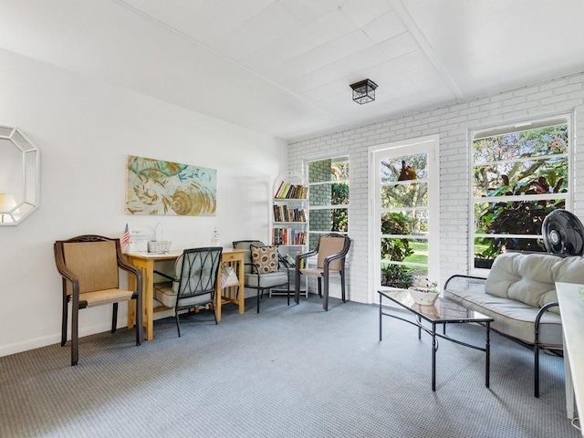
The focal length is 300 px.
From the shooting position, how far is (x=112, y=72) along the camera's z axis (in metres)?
3.05

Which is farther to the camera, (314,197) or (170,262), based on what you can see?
(314,197)

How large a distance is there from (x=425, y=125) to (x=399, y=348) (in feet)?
9.17

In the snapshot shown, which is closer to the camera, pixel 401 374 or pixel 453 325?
pixel 401 374

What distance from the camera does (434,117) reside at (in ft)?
12.8

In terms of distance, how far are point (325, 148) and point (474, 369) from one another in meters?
3.68

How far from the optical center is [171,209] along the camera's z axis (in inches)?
152

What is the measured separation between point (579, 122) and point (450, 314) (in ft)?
7.84

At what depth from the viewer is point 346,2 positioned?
6.77 ft

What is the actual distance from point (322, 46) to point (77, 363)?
133 inches

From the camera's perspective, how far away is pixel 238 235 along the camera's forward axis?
4.71 metres

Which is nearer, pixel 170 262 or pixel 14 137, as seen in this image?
pixel 14 137

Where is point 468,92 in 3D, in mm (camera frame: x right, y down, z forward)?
(2021, -1447, 3471)

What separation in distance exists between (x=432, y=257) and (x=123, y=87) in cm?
422

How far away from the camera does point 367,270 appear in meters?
4.50

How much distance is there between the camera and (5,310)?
8.93 ft

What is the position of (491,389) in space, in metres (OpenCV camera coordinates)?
(1.43, 1.22, 2.17)

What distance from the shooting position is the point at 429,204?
399cm

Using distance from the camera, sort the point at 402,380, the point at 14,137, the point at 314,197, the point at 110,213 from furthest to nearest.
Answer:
the point at 314,197, the point at 110,213, the point at 14,137, the point at 402,380

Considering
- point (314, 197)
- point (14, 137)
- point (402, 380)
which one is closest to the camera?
point (402, 380)

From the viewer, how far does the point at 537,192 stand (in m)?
3.31

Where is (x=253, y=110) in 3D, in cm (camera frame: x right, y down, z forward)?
(-52, -145, 407)

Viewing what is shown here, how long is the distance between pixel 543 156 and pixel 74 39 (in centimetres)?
465
